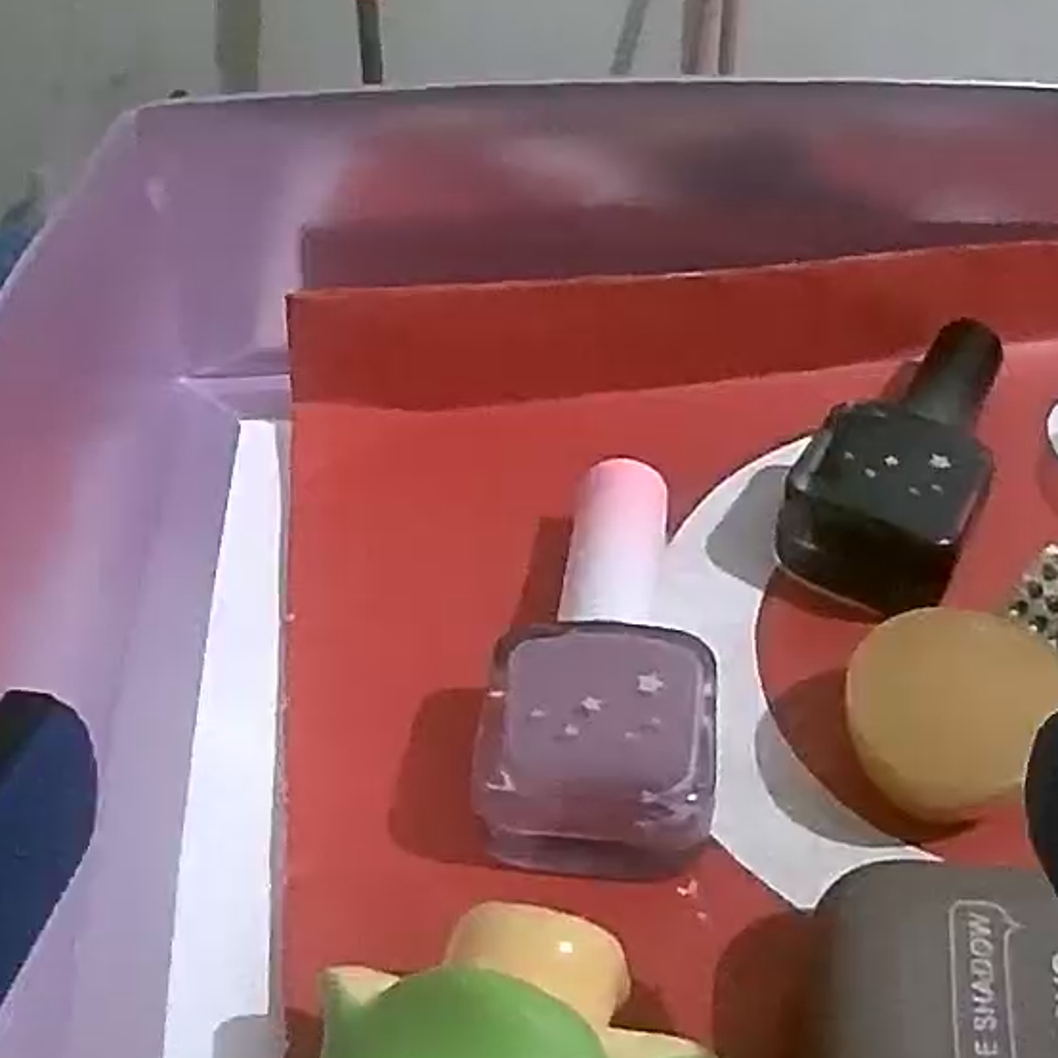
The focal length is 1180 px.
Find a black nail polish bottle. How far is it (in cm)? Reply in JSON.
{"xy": [887, 489], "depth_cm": 20.5}
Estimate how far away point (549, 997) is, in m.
0.112
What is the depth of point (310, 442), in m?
0.243
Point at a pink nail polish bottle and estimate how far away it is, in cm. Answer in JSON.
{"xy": [600, 696], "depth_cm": 16.9}
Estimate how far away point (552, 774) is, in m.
0.160
